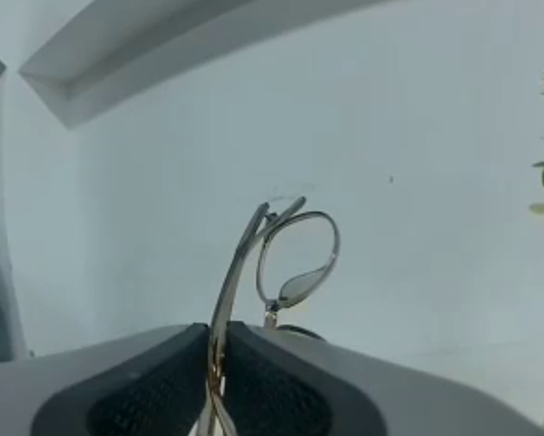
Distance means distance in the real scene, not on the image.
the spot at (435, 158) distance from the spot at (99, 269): 76 cm.
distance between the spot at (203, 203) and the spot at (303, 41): 35 cm.
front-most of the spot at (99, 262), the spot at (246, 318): The spot at (246, 318).
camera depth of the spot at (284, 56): 45 cm.
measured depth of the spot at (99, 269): 63 cm.
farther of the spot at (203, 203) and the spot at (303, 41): The spot at (203, 203).
